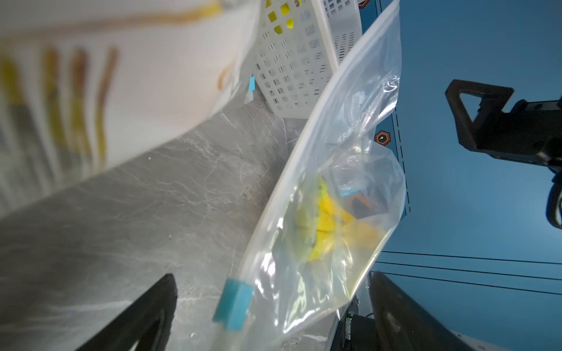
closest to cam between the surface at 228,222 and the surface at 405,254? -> The surface at 228,222.
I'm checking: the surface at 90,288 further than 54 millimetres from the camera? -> Yes.
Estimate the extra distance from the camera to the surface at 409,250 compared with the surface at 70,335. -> 525 millimetres.
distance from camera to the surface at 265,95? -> 247 millimetres.
